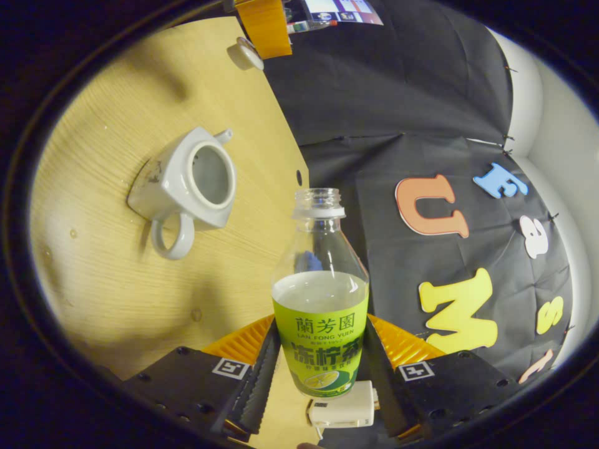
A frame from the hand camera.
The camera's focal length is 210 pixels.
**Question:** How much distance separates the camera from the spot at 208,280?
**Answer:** It's about 18 centimetres away.

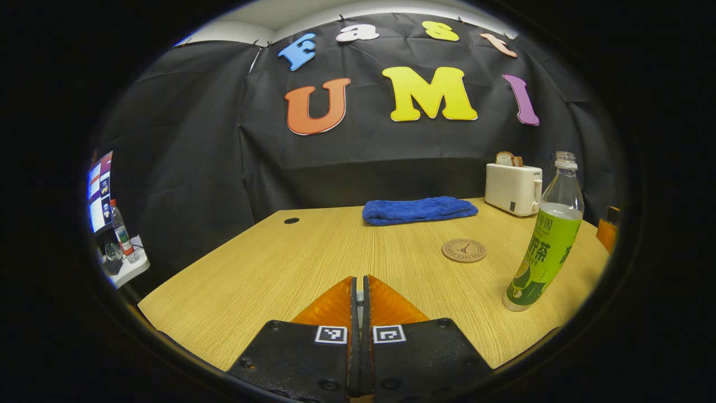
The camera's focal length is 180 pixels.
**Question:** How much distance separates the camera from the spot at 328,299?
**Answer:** It's about 11 centimetres away.

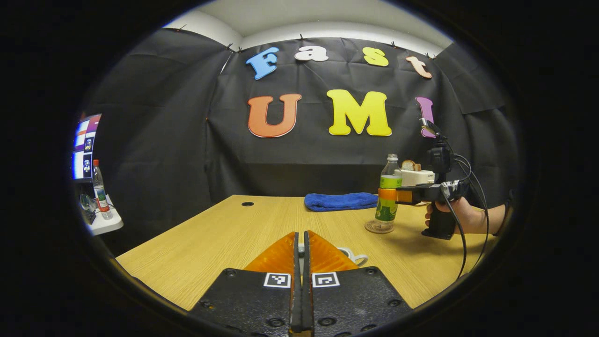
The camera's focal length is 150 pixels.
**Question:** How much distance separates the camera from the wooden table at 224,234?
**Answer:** It's about 29 centimetres away.

